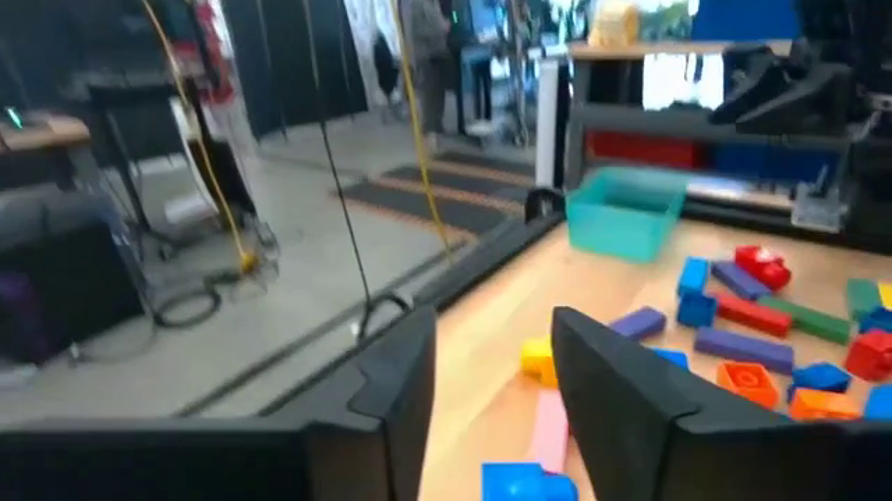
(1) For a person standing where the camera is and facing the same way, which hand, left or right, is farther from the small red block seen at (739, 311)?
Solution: Left
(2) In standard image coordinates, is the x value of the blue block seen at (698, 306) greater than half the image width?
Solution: Yes
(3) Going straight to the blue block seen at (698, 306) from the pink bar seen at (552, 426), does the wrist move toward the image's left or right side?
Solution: Right
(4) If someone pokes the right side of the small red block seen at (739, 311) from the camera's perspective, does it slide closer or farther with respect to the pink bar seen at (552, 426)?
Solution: Closer
